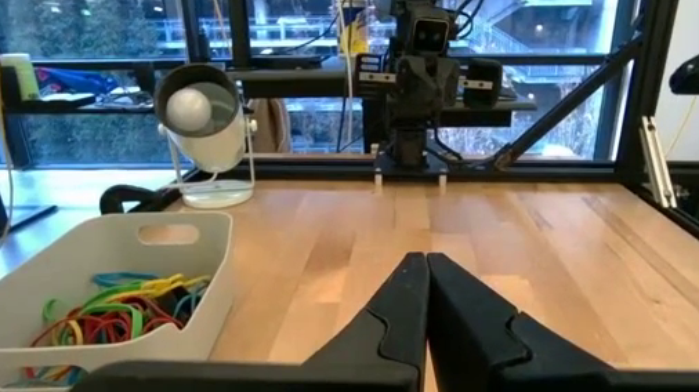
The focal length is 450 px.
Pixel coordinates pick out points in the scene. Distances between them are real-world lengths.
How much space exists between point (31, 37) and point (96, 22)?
450 millimetres

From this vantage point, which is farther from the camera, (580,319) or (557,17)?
(557,17)

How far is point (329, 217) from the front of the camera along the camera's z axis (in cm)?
61.9

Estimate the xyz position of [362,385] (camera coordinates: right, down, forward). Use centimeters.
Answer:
(0.1, 1.5, 3.4)

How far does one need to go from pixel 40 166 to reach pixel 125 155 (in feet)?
2.169

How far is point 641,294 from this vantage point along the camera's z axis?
41.3 cm

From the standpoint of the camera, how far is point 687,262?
18.32 inches

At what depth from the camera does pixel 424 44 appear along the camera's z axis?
0.563m

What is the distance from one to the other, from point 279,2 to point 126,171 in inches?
63.19

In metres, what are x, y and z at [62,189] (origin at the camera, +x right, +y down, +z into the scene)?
(-1.975, -0.043, 3.187)

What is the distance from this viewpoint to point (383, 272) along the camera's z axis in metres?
0.474

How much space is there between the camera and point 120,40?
9.479 feet

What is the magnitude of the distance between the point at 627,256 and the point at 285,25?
9.121 ft

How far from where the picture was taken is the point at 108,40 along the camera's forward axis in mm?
2895

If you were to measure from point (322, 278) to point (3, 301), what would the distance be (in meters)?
0.257

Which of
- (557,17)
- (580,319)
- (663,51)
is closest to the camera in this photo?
(580,319)

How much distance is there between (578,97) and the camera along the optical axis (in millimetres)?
675

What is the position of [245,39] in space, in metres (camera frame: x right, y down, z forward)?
(-0.241, -0.366, 1.057)

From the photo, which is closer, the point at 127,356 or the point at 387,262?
the point at 127,356

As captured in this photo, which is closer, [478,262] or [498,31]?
[478,262]

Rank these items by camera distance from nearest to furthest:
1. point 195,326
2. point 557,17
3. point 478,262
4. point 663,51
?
point 195,326 < point 478,262 < point 663,51 < point 557,17

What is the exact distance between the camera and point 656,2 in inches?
23.38

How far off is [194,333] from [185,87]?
1.339 ft
